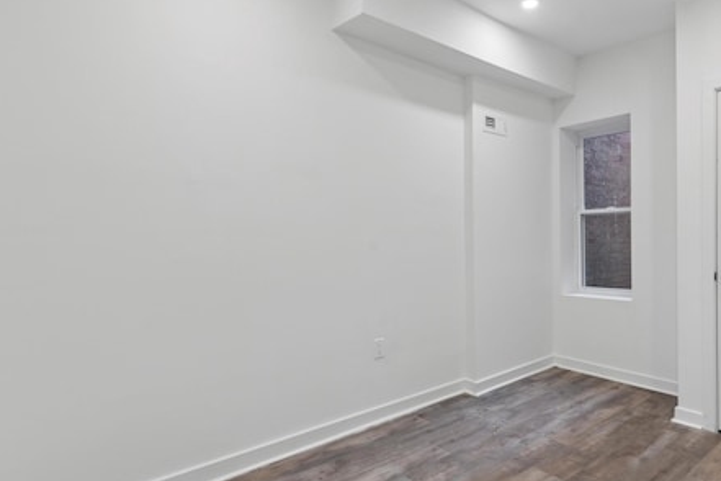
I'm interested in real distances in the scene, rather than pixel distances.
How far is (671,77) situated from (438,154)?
76.3 inches

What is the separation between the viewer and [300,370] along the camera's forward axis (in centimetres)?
276

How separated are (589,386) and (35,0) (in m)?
4.22

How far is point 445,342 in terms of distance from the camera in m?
3.50

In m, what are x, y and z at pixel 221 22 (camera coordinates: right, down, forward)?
(-0.71, -1.14, 2.48)

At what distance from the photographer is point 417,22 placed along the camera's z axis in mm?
2886

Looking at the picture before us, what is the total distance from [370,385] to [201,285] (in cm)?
130

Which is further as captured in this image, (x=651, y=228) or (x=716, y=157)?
(x=651, y=228)

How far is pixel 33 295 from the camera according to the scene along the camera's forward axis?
2.02 metres

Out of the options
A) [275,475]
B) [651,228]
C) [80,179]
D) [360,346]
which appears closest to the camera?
[80,179]

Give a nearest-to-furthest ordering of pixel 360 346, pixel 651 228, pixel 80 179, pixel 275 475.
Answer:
pixel 80 179 < pixel 275 475 < pixel 360 346 < pixel 651 228

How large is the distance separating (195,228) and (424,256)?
1.62 meters

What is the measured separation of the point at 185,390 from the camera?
2.38m

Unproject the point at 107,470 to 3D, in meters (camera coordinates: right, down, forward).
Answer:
(-1.11, 1.02, 2.18)

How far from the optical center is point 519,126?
3.89 metres

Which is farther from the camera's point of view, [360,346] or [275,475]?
[360,346]

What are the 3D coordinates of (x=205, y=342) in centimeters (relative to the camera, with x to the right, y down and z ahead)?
(-77, 52, 244)

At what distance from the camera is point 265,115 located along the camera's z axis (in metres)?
2.62

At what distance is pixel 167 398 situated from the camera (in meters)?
2.34

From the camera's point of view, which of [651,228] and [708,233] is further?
[651,228]

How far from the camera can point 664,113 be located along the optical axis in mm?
3466

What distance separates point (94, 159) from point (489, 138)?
2734 mm

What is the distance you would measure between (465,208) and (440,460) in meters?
1.85
